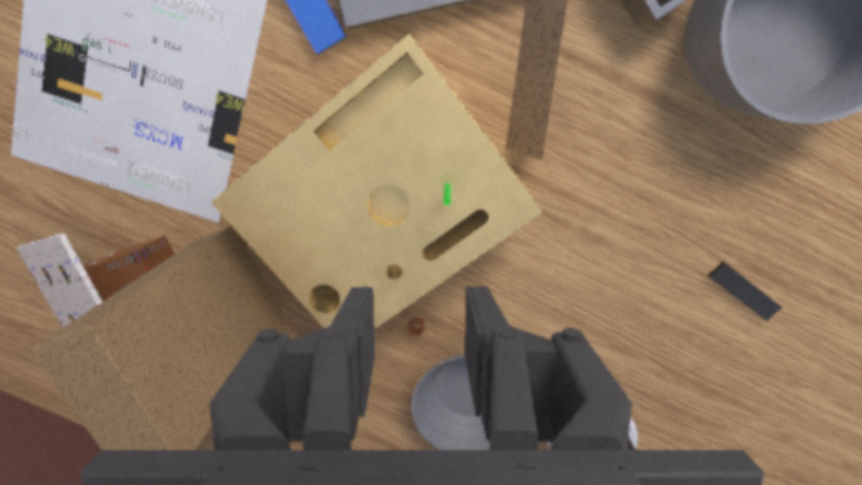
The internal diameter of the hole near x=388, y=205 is 1.3 inches.
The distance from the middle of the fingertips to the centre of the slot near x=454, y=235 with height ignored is 1.9 inches.
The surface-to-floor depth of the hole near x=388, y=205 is 0.3 inches.
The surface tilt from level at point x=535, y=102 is 61 degrees.
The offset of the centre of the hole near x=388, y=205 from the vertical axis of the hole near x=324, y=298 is 3.9 inches.
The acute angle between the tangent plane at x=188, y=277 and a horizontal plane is 90 degrees.
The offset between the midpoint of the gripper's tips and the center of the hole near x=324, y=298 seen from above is 5.4 inches.
